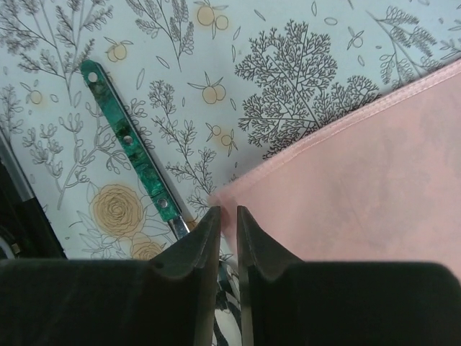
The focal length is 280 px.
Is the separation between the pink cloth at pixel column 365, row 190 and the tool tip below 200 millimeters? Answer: Yes.
